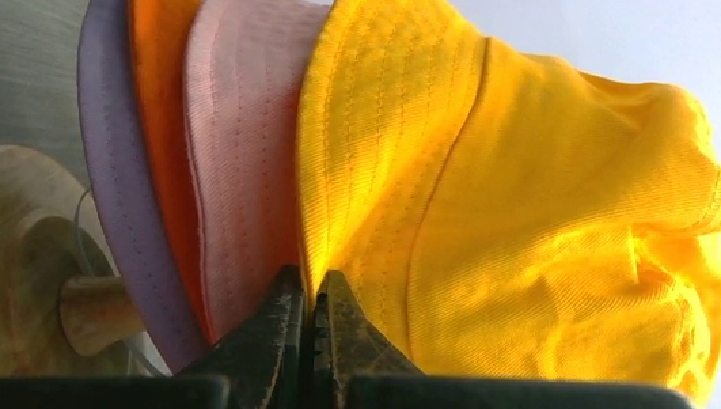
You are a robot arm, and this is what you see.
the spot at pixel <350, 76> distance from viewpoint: 152 mm
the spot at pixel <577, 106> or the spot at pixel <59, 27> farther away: the spot at pixel <59, 27>
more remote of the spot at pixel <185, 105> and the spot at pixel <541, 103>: the spot at pixel <541, 103>
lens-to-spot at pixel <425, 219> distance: 163 mm
